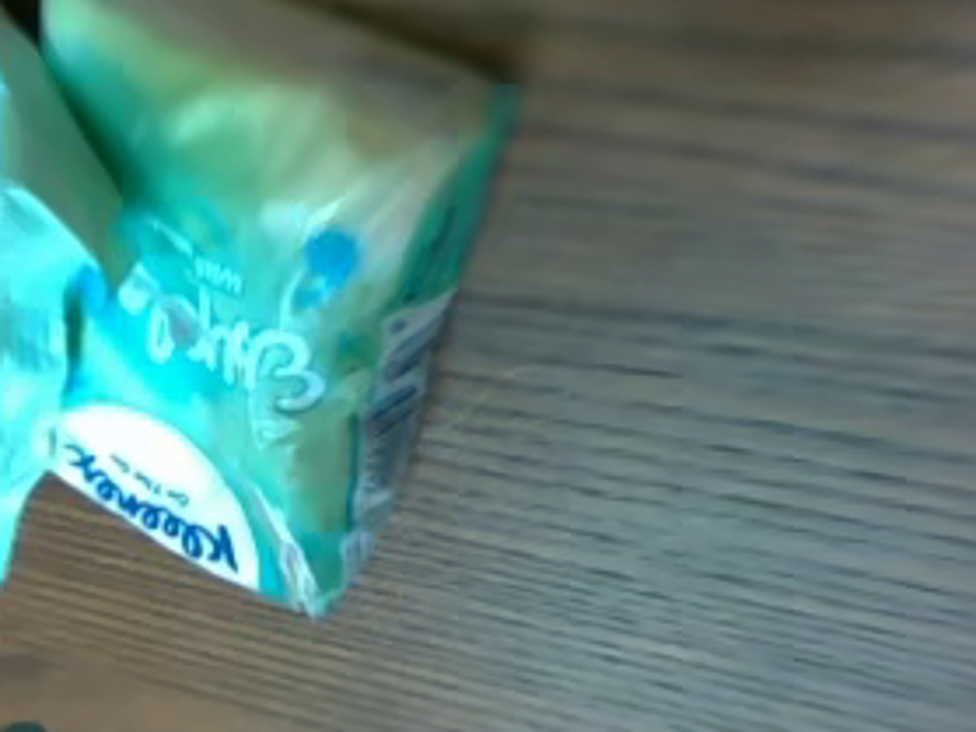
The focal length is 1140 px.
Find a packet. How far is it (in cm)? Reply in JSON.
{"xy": [295, 138], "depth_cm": 12.2}
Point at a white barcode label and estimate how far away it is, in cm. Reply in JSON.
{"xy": [411, 327], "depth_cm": 13.9}
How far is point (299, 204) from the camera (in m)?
0.122
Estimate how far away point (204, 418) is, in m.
0.140
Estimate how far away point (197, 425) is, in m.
0.141
